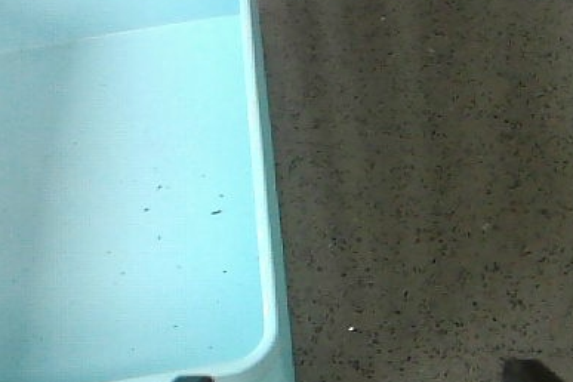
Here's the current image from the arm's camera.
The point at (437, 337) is 0.0 inches above the countertop.
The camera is 12.0 inches above the countertop.
